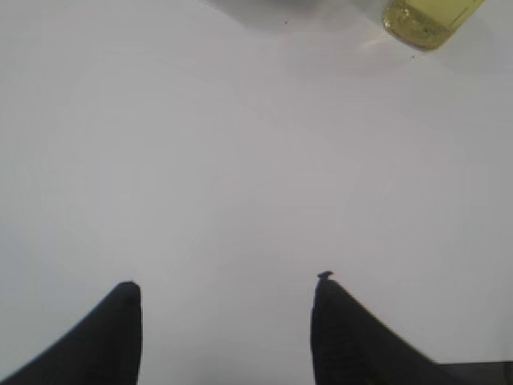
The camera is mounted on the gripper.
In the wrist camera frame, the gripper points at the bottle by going up.
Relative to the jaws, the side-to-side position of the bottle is 166 millimeters to the right.
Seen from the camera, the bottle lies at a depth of 379 millimeters.
